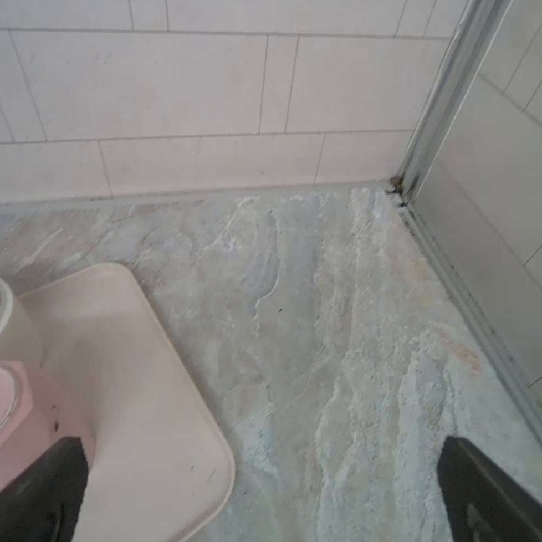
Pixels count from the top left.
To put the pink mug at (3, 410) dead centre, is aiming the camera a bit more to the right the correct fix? no
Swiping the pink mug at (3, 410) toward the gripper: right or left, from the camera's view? right
